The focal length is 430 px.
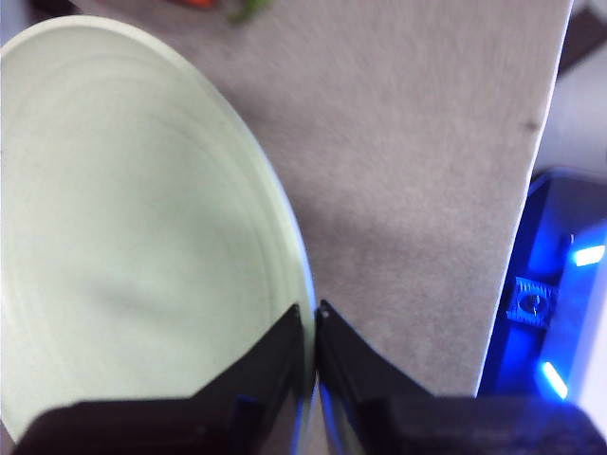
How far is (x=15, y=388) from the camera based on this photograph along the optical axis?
0.207 meters

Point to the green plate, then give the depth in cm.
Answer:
(134,246), 18.4 cm

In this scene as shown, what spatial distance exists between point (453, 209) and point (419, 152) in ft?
0.140

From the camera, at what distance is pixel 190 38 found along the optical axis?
33.3 centimetres

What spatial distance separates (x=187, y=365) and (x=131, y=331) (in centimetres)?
3.3

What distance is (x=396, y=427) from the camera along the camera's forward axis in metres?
0.053

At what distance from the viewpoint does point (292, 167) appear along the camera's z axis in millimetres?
297

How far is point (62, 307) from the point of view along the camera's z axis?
8.01 inches

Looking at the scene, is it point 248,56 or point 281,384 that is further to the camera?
point 248,56

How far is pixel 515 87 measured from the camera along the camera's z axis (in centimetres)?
26.9

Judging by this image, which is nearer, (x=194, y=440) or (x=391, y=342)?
(x=194, y=440)

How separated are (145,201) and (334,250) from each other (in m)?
0.140

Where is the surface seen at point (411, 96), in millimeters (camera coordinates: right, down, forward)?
(66, -87, 285)

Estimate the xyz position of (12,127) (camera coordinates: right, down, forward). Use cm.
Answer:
(-12.8, -4.3, 18.6)

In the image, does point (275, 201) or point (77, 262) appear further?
point (77, 262)

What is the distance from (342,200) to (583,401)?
0.220m

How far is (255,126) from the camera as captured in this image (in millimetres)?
309

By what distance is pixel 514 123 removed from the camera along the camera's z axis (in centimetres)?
26.7
